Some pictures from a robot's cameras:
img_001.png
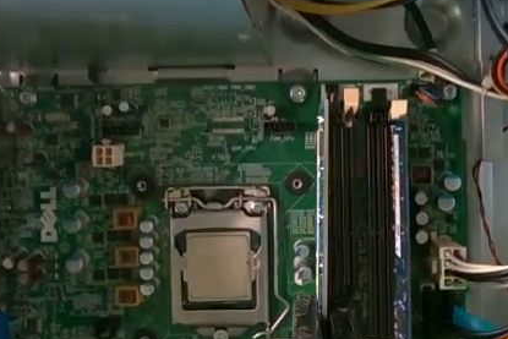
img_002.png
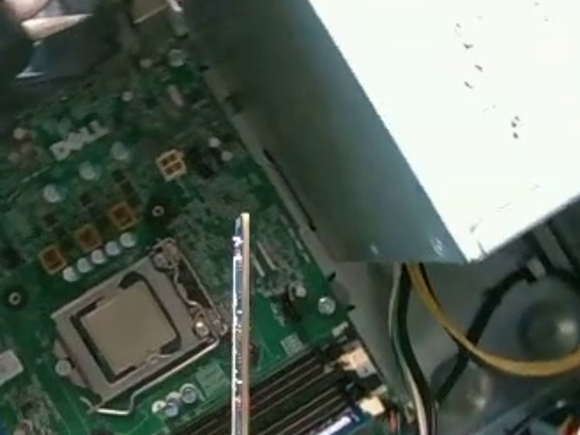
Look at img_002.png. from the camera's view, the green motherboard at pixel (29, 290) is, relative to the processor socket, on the left.
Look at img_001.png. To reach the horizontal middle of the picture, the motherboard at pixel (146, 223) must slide right.
